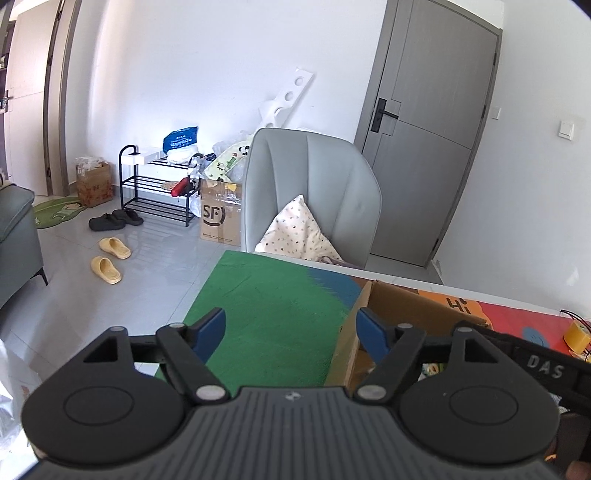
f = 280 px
Quick one: depth of the spot at x=243, y=60?
=> About 1.48 meters.
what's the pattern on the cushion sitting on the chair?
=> it's a pale cushion with small dark speckles scattered over it.
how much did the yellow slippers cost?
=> can't tell from the photo
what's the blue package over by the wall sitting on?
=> it's on top of the black metal rack.
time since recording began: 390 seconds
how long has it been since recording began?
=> 390 seconds
the depth at the box @ x=406, y=307?
=> I'd estimate 0.27 meters.
